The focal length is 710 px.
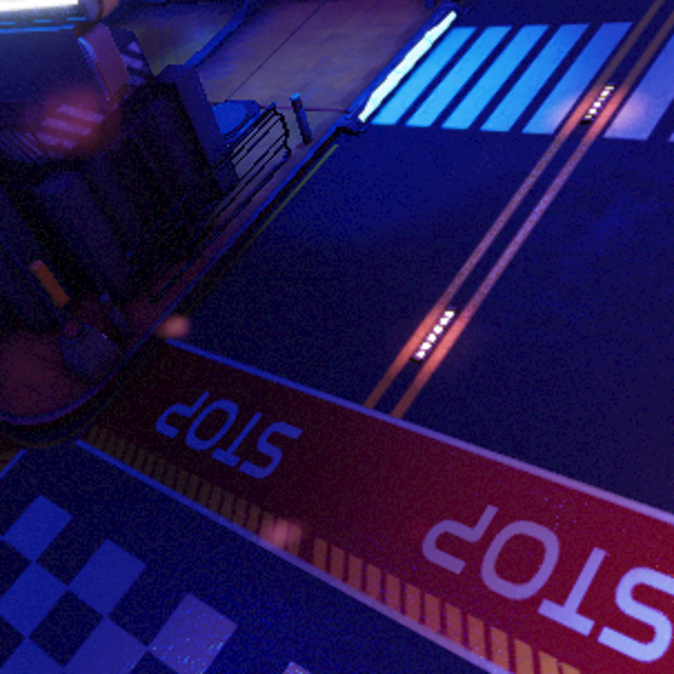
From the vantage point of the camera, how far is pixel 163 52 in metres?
22.2

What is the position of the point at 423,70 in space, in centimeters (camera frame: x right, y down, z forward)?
(178, -596, 1759)

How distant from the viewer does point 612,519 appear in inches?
352

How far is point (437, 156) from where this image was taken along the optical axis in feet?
49.5

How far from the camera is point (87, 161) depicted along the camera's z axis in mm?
13084

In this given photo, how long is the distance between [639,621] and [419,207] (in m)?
8.33

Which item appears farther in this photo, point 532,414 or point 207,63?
point 207,63

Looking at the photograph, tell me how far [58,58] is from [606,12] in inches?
547

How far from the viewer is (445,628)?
27.5 ft

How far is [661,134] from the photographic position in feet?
45.2

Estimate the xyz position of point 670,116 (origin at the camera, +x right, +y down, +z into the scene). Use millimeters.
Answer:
(5604, -3696, 14049)

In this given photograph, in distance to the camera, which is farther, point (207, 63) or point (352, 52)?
point (207, 63)

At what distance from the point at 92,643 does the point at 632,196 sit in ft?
36.0

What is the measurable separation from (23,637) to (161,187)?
28.4ft

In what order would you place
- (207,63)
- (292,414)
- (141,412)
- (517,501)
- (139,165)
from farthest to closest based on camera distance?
(207,63)
(139,165)
(141,412)
(292,414)
(517,501)

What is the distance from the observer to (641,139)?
544 inches

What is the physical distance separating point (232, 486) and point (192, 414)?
1781 millimetres

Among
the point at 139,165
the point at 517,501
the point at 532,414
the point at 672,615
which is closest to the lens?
the point at 672,615

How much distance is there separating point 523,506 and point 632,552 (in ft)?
4.23

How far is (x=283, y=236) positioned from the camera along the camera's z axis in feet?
47.8

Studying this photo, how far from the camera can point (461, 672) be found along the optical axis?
7985 mm

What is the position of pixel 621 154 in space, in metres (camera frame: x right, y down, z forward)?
(4.71, -3.01, 13.67)

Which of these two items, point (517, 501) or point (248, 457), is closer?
point (517, 501)
